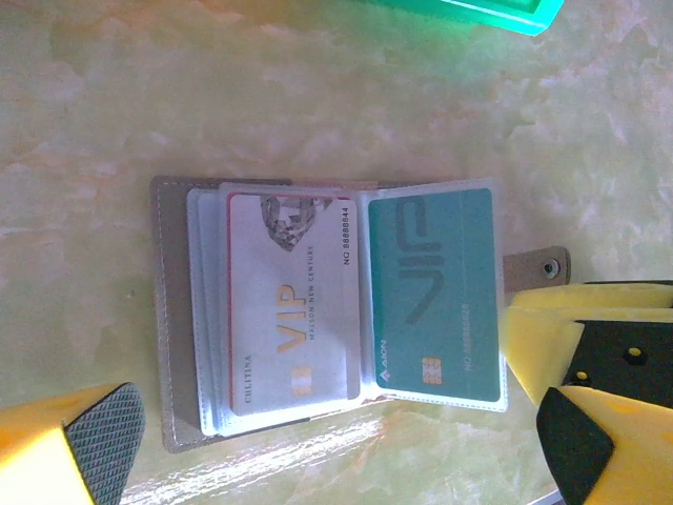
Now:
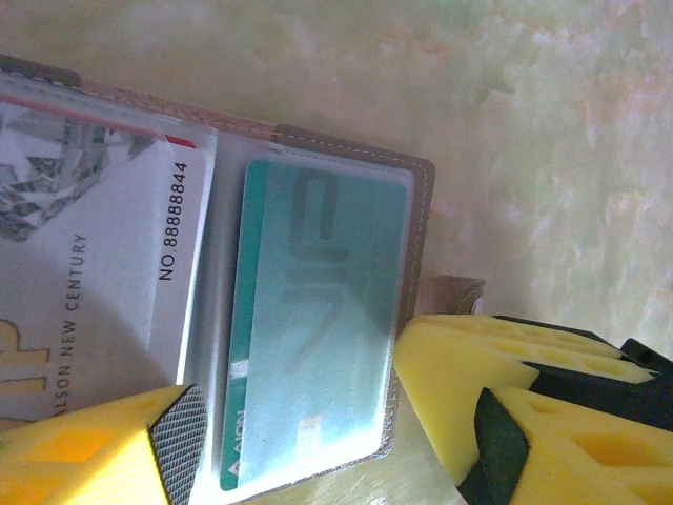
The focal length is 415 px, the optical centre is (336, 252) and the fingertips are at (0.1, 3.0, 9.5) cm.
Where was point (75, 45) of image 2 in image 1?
[288, 167]
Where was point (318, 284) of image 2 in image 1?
[421, 265]
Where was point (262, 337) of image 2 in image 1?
[388, 299]
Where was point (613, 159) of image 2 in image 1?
[653, 147]
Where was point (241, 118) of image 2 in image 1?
[360, 182]
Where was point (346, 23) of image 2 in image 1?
[406, 119]
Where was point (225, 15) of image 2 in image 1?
[344, 134]
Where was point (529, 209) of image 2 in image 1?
[572, 201]
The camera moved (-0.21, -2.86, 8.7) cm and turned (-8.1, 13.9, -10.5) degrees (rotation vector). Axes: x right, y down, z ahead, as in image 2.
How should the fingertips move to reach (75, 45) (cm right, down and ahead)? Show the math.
In image 1: (288, 167)
Lens distortion: small
Without the rotation = (288, 167) rotated by (8.1, -13.9, 10.5) degrees = (201, 79)
Shift in x = 201 − 75 = 126 px
Pixels from centre = 201 − 336 = -135 px
Depth = (focal length × move right − pixels from centre × move ahead) / shift = (415 × (-0.21) − (-135) × 8.7) / 126 = (-87.15 − (-1174.5)) / 126 = 1087.35 / 126 = 8.6 cm
Right of the camera = (x − centre x) × depth / focal length = (75 − 336) × 8.6 / 415 = -5.4 cm
Down from the camera = (y − centre y) × depth / focal length = (45 − 252) × 8.6 / 415 = -4.3 cm
From the fingertips = (right, down, depth) − fingertips = (-5.4, -4.3, 8.6) − (0.1, 3.0, 9.5) = (-5.5, -7.3, -0.9) cm
Would the fingertips close on that exact spot? no
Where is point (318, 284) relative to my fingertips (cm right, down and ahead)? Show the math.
In image 1: (421, 265)
Lens distortion: small
Without the rotation = (421, 265) rotated by (8.1, -13.9, 10.5) degrees = (321, 212)
Shift in y = 212 − 284 = -72 px
Pixels from centre = 212 − 252 = -40 px
Depth = (focal length × move down − pixels from centre × move ahead) / shift = (415 × (-2.86) − (-40) × 8.7) / (-72) = (-1186.9 − (-348)) / (-72) = -838.9 / (-72) = 11.7 cm
Right of the camera = (x − centre x) × depth / focal length = (318 − 336) × 11.7 / 415 = -0.5 cm
Down from the camera = (y − centre y) × depth / focal length = (284 − 252) × 11.7 / 415 = 0.9 cm
From the fingertips = (right, down, depth) − fingertips = (-0.5, 0.9, 11.7) − (0.1, 3.0, 9.5) = (-0.6, -2.1, 2.2) cm
Would the fingertips close on that exact spot? no
